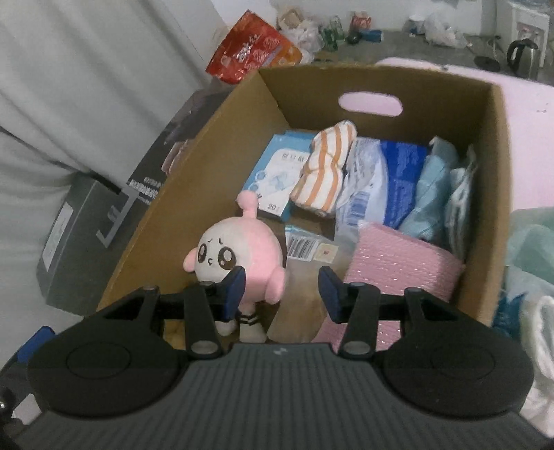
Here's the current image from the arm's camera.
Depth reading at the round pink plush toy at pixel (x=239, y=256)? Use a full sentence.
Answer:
Seen from the camera, the round pink plush toy at pixel (x=239, y=256) lies at a depth of 22.5 centimeters.
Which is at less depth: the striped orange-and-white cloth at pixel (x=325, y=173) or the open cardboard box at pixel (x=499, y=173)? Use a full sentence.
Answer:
For the striped orange-and-white cloth at pixel (x=325, y=173) versus the open cardboard box at pixel (x=499, y=173), closer to the camera is the open cardboard box.
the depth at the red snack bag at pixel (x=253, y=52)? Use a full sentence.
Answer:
Relative to the camera, the red snack bag at pixel (x=253, y=52) sits at a depth of 116.5 centimeters.
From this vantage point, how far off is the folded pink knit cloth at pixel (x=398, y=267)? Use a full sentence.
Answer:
The depth of the folded pink knit cloth at pixel (x=398, y=267) is 16.6 centimeters.
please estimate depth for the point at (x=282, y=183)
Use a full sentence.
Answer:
The distance between the camera and the point at (x=282, y=183) comes out to 30.8 centimeters.
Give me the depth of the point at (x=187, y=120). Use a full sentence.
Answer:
The scene depth at the point at (x=187, y=120) is 64.4 centimeters.
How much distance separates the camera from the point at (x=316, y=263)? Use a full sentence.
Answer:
Relative to the camera, the point at (x=316, y=263) sits at a depth of 21.0 centimeters.
